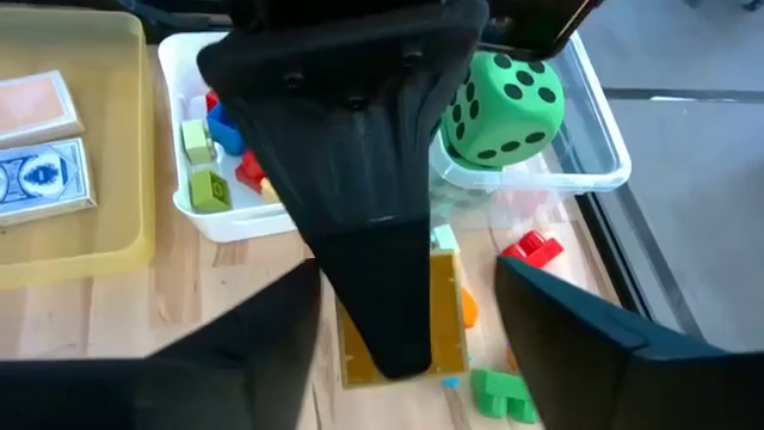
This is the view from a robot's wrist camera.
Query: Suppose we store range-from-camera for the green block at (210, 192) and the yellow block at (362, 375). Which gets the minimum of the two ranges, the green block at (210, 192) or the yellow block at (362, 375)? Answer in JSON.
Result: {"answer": "the yellow block"}
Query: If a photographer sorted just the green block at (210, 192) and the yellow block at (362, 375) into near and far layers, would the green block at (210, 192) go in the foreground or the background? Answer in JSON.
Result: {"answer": "the background"}
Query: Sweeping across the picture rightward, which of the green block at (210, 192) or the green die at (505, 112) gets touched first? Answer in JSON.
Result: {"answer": "the green block"}
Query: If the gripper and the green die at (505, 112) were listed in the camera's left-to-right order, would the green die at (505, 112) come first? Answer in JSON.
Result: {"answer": "no"}
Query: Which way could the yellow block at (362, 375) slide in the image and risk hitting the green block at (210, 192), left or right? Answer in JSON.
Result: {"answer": "left"}
